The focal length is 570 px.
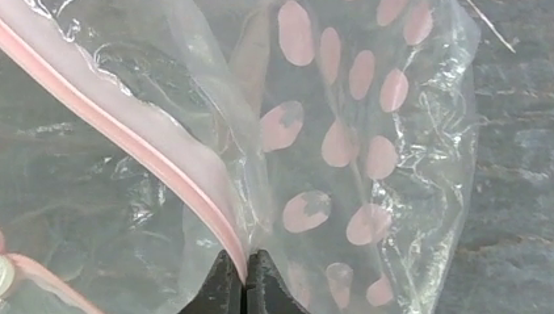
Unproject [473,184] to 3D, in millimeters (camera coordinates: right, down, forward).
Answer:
(134, 19, 395)

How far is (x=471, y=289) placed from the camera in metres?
0.373

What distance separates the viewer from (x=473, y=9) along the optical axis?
1.430ft

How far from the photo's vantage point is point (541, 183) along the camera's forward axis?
400 mm

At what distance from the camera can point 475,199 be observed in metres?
0.392

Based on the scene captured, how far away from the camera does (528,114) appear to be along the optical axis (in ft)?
1.362

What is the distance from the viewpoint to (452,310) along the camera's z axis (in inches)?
14.46

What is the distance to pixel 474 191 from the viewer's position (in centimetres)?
39.3

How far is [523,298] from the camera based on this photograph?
37.4cm

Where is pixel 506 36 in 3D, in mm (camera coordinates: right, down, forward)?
(168, -88, 432)

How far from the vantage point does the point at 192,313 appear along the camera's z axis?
0.098 metres

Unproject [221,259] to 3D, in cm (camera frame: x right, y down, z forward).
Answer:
(-1.3, 2.4, 13.3)
